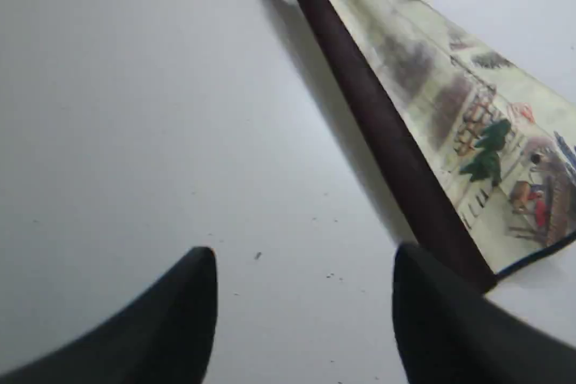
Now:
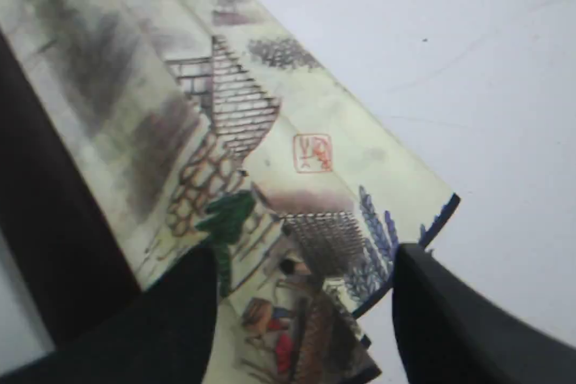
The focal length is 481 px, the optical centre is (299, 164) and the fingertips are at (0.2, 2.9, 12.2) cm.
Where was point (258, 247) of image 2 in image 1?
[516, 149]
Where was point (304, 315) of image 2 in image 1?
[551, 187]
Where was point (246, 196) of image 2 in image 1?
[506, 121]
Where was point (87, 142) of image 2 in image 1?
[405, 111]
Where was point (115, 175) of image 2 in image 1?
[420, 128]
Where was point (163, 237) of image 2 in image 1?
[451, 158]
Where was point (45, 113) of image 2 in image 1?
[388, 96]
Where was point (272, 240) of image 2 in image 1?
[524, 145]
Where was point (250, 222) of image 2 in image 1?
[509, 136]
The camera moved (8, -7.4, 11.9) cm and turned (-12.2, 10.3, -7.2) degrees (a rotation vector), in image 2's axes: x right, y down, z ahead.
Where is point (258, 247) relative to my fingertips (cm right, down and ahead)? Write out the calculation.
In image 1: (516, 149)
Lens distortion: small
Without the rotation = (516, 149) rotated by (12.2, -10.3, 7.2) degrees = (429, 70)
Shift in y = 70 - 247 = -177 px
Pixels from centre = 70 - 164 = -94 px
Depth = (focal length * move down - pixels from centre * move ahead) / shift = (481 * (-7.4) - (-94) * 11.9) / (-177) = (-3559.4 - (-1118.6)) / (-177) = -2440.8 / (-177) = 13.8 cm
Right of the camera = (x - centre x) * depth / focal length = (258 - 299) * 13.8 / 481 = -1.2 cm
Down from the camera = (y - centre y) * depth / focal length = (247 - 164) * 13.8 / 481 = 2.4 cm
From the fingertips = (right, down, depth) - fingertips = (-1.2, 2.4, 13.8) - (0.2, 2.9, 12.2) = (-1.4, -0.5, 1.6) cm
Is that point where the fingertips would close? no
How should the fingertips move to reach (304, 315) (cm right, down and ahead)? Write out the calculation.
In image 1: (551, 187)
Lens distortion: small
Without the rotation = (551, 187) rotated by (12.2, -10.3, 7.2) degrees = (452, 110)
Shift in y = 110 - 315 = -205 px
Pixels from centre = 110 - 164 = -54 px
Depth = (focal length * move down - pixels from centre * move ahead) / shift = (481 * (-7.4) - (-54) * 11.9) / (-205) = (-3559.4 - (-642.6)) / (-205) = -2916.8 / (-205) = 14.2 cm
Right of the camera = (x - centre x) * depth / focal length = (304 - 299) * 14.2 / 481 = 0.1 cm
Down from the camera = (y - centre y) * depth / focal length = (315 - 164) * 14.2 / 481 = 4.5 cm
From the fingertips = (right, down, depth) - fingertips = (0.1, 4.5, 14.2) - (0.2, 2.9, 12.2) = (-0.1, 1.6, 2.0) cm
Is that point where the fingertips would close? no
